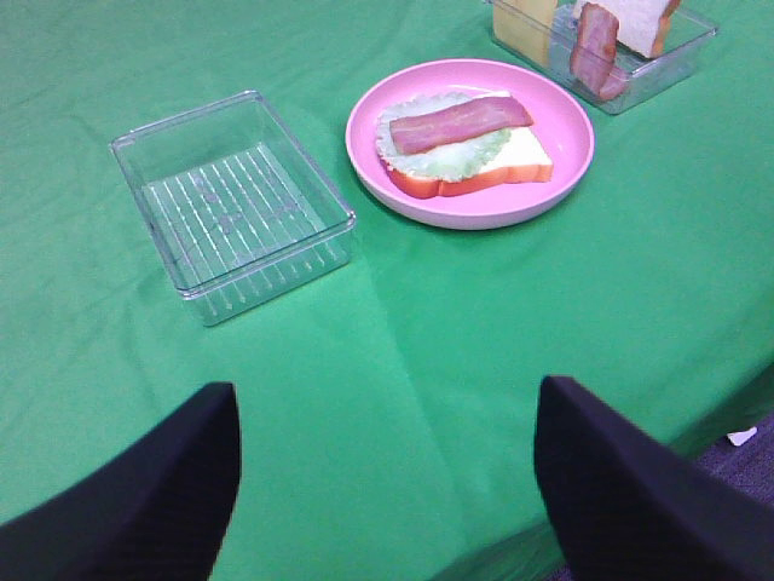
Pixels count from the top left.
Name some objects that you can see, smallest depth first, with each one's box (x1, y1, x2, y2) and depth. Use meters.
- white bread slice: [387, 127, 554, 199], 0.501 m
- clear plastic basket: [111, 91, 356, 326], 0.501 m
- bacon slice: [389, 96, 533, 155], 0.522 m
- pink plate: [346, 59, 594, 230], 0.537 m
- bacon slice: [570, 2, 619, 99], 0.553 m
- clear plastic basket: [490, 0, 718, 114], 0.596 m

